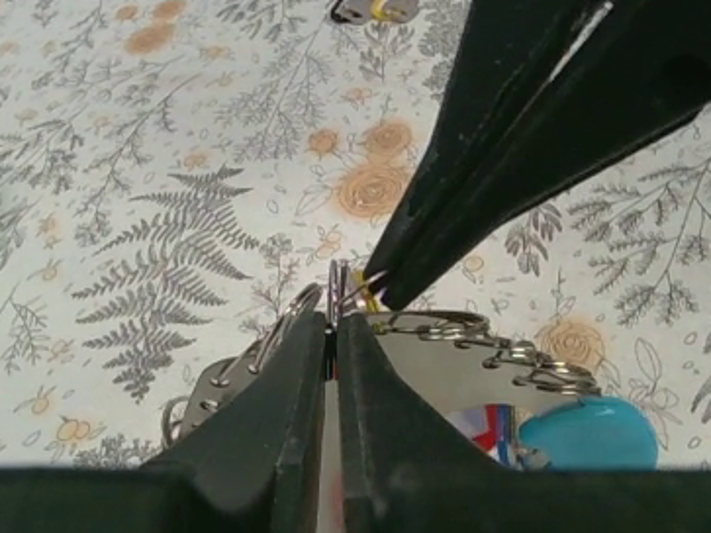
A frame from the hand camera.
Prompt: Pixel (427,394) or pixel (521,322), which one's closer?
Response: Pixel (427,394)

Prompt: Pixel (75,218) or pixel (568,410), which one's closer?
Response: Pixel (568,410)

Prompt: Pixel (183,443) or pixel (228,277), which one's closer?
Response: Pixel (183,443)

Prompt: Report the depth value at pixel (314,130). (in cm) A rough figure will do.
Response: 45cm

